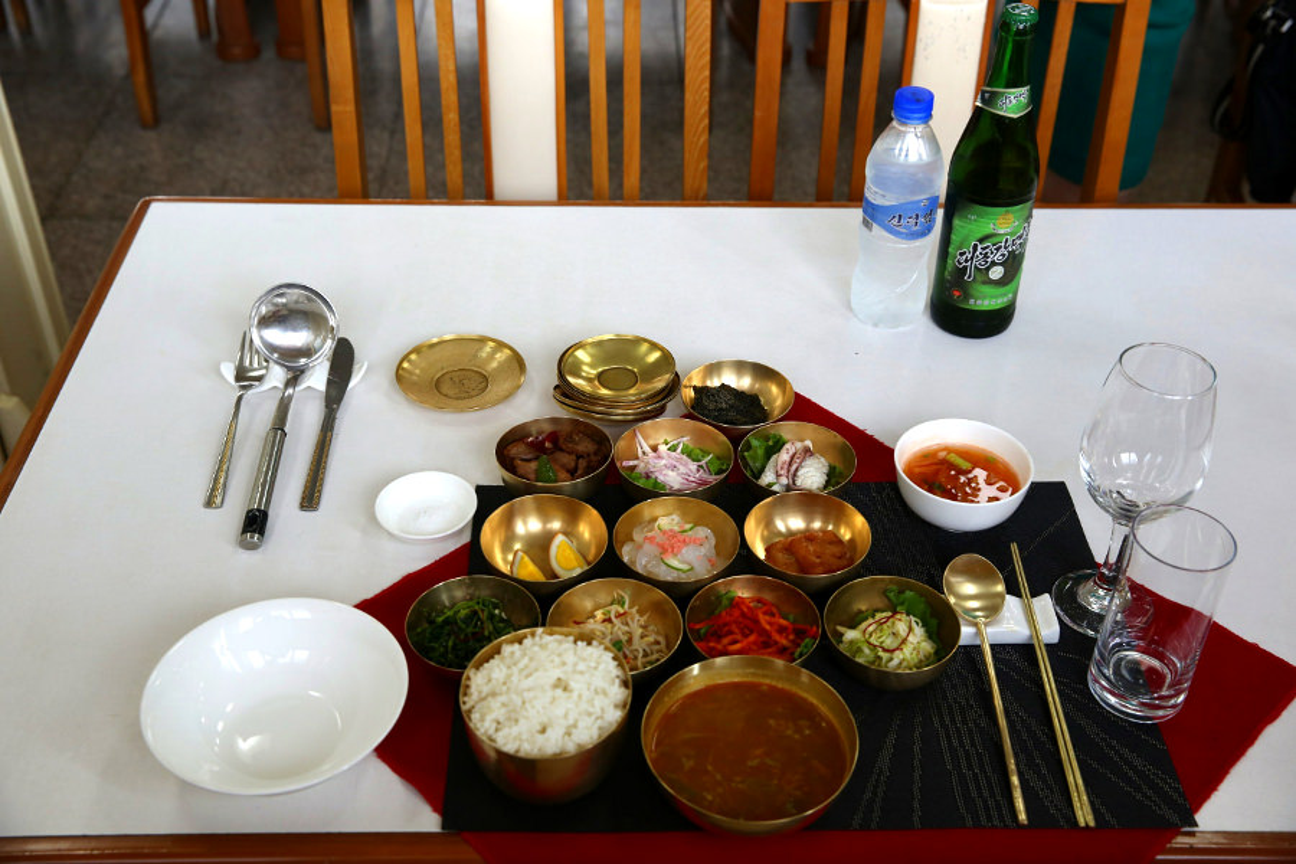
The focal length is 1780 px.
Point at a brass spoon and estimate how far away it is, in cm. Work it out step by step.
Position in the image: (982, 606)
Endpoints: (968, 555), (1023, 822)
Apparent size = √((1023 − 968)² + (822 − 555)²) = 273 px
True size ≈ 17.5 cm
Depth = focal length × true size / apparent size = 1780 × 17.5 / 273 = 114.1 cm
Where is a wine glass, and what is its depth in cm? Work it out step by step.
Position in the image: (1139, 458)
Endpoints: (1076, 628), (1182, 349)
Apparent size = √((1182 − 1076)² + (628 − 349)²) = 298 px
True size ≈ 18.8 cm
Depth = focal length × true size / apparent size = 1780 × 18.8 / 298 = 112.3 cm
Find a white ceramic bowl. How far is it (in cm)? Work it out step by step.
Position in the image: (272, 696)
Endpoints: (143, 730), (405, 664)
Apparent size = √((405 − 143)² + (730 − 664)²) = 270 px
True size ≈ 16.2 cm
Depth = focal length × true size / apparent size = 1780 × 16.2 / 270 = 106.8 cm
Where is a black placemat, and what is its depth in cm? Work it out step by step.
Position in the image: (897, 730)
Endpoints: (454, 736), (1151, 725)
Apparent size = √((1151 − 454)² + (736 − 725)²) = 697 px
True size ≈ 40.9 cm
Depth = focal length × true size / apparent size = 1780 × 40.9 / 697 = 104.5 cm
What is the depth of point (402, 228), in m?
1.537
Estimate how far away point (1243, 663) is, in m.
1.098
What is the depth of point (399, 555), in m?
1.181
